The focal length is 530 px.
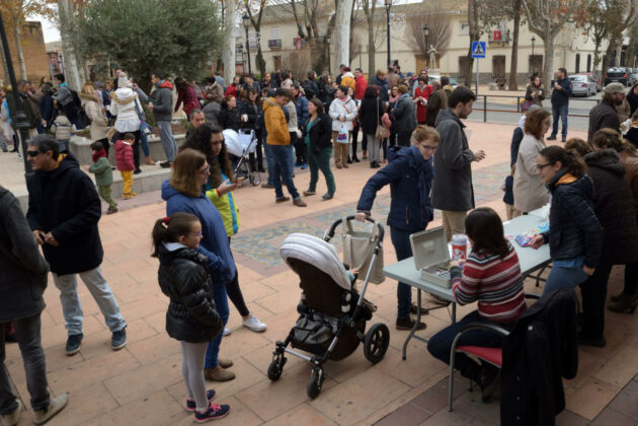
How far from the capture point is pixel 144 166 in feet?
37.3

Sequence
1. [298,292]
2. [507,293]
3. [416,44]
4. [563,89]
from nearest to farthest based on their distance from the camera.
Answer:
[507,293] → [298,292] → [563,89] → [416,44]

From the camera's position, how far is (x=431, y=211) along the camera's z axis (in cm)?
436

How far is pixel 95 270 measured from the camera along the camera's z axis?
14.0 ft

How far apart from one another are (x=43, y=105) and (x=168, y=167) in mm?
6247

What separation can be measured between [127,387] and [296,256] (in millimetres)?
1654

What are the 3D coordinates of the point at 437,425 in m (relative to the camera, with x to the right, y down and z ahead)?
(0.73, 1.31, 3.25)

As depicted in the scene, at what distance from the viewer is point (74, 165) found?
408 centimetres

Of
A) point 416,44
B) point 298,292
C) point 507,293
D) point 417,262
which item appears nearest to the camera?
point 507,293

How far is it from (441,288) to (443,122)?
6.11 feet

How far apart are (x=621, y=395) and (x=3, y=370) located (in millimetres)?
4045

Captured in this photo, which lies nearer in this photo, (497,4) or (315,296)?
(315,296)

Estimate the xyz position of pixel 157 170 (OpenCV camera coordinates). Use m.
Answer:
(-3.18, -0.83, 10.35)

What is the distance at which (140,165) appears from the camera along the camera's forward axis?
37.6 ft

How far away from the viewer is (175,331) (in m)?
3.08

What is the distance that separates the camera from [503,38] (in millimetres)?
47906

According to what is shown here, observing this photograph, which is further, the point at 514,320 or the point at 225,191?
the point at 225,191

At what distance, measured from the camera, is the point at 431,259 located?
382cm

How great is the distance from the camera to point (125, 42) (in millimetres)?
13922

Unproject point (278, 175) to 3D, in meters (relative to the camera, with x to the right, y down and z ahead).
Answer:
(-0.66, -0.61, 8.74)

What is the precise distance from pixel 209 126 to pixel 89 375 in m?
2.16

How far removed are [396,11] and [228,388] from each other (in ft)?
191

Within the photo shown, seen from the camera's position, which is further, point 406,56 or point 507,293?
point 406,56
